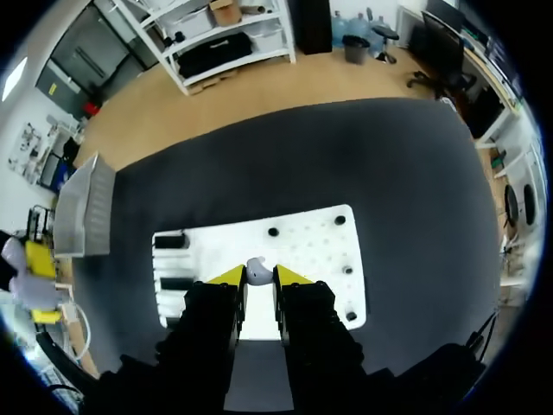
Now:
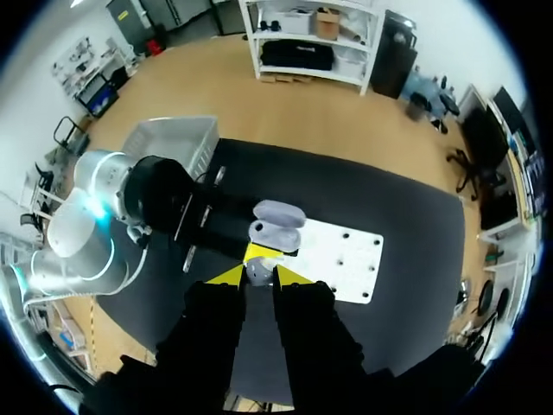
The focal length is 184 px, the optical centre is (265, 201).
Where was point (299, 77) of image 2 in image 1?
[224, 74]
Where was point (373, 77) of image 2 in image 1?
[297, 40]
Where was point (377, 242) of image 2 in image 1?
[340, 219]
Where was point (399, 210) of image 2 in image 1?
[362, 149]
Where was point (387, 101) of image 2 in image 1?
[322, 58]
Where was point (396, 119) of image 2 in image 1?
[339, 71]
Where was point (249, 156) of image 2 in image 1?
[138, 177]
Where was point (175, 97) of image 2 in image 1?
[121, 146]
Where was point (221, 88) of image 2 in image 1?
[157, 119]
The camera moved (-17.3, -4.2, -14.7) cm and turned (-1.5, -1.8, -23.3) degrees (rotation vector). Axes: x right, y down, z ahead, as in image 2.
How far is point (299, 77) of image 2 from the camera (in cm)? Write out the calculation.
In image 1: (224, 74)
Lens distortion: too large to triangulate
Depth ≈ 158.6 cm
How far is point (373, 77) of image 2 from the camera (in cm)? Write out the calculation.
In image 1: (297, 40)
Lens distortion: too large to triangulate
Depth ≈ 145.1 cm
